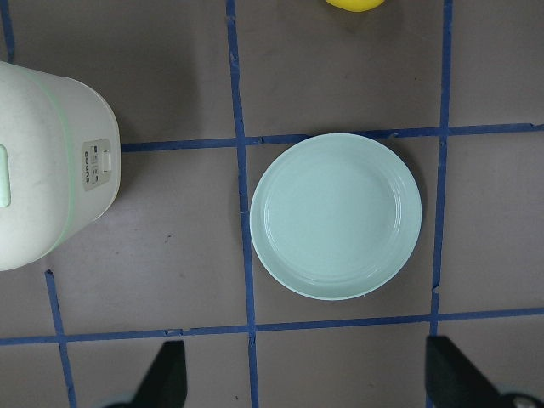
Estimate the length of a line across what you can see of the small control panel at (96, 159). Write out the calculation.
True size ≈ 4.2 cm
Edges: (96, 140), (98, 185)
Apparent size = √((98 - 96)² + (185 - 140)²) = 45 px
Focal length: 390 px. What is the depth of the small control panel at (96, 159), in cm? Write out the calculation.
Distance = focal length × true size / apparent size = 390 × 4.2 / 45 = 36.4 cm
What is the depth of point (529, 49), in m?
0.45
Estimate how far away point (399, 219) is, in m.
0.48
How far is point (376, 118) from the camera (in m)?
0.46
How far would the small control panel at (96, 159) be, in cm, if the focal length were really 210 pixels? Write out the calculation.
Distance = focal length × true size / apparent size = 210 × 4.2 / 45 = 19.6 cm
